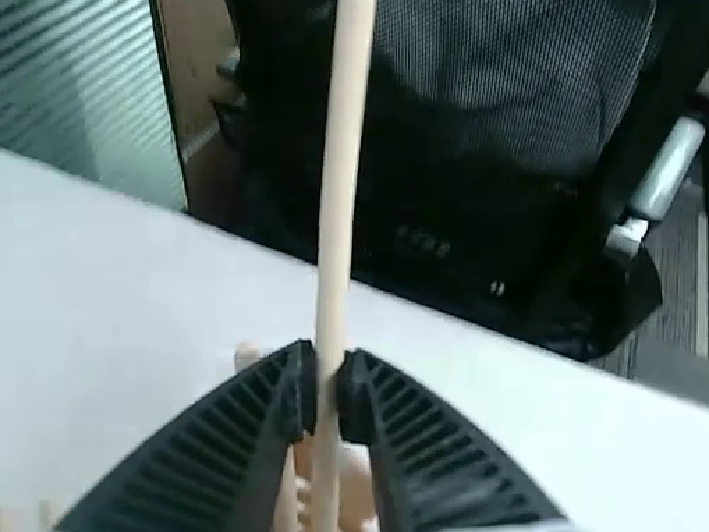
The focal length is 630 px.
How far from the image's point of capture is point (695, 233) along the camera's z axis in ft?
4.876

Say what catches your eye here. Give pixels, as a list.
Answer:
- chopstick (347, 130)

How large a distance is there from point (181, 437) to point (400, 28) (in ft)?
1.651

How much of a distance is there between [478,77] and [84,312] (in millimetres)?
370

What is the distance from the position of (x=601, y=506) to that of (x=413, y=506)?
263mm

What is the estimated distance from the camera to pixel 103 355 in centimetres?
34.1

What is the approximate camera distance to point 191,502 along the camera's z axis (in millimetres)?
87

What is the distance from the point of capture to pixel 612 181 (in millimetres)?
540

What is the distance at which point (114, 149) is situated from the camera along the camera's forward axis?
3.361 ft

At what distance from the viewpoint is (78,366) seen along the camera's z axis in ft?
1.098

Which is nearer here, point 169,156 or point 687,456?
point 687,456

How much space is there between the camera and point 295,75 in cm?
64.4

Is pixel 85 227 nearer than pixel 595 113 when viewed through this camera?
Yes

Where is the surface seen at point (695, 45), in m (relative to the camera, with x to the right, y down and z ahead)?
(0.229, -0.148, 0.422)

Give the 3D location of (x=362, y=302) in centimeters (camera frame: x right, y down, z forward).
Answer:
(0.5, 2.3, 38.6)

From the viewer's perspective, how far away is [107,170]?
3.382 feet

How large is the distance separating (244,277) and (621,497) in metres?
0.242

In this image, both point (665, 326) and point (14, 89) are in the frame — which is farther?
point (665, 326)
